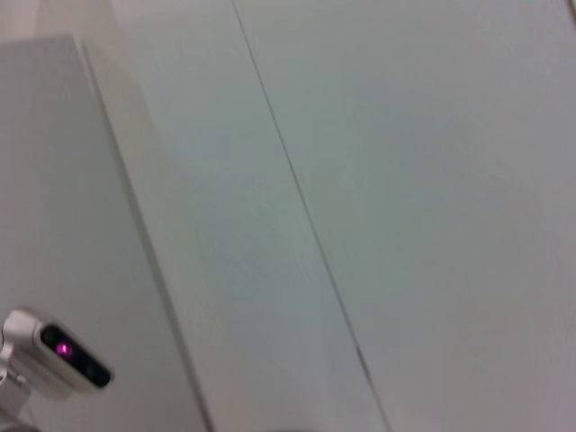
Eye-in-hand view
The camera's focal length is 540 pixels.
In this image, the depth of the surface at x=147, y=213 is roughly 1242 millimetres.
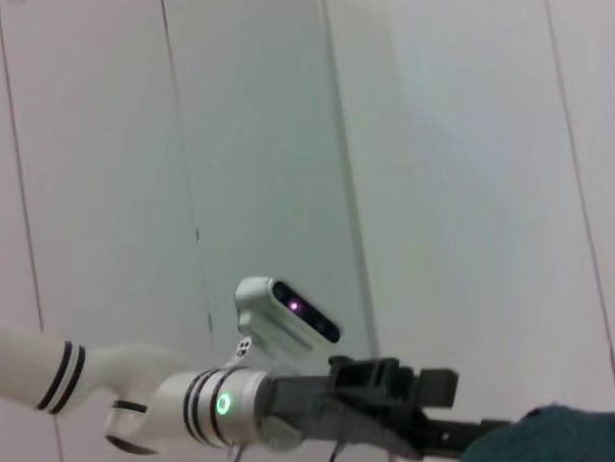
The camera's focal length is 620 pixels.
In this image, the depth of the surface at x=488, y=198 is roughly 809 millimetres.
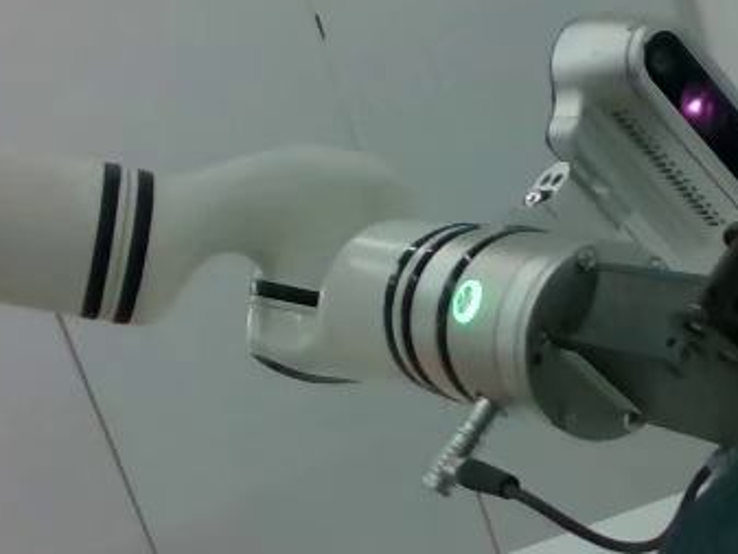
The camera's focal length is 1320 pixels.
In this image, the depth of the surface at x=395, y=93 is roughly 1328 millimetres.
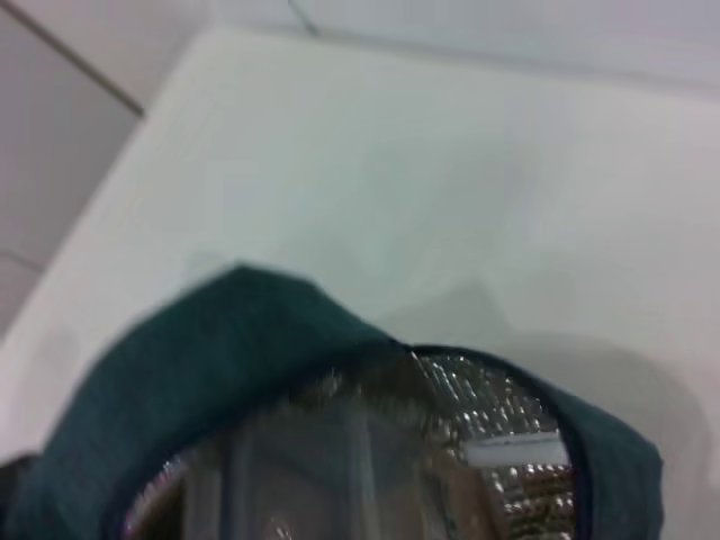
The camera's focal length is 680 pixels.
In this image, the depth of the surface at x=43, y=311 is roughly 631 millimetres.
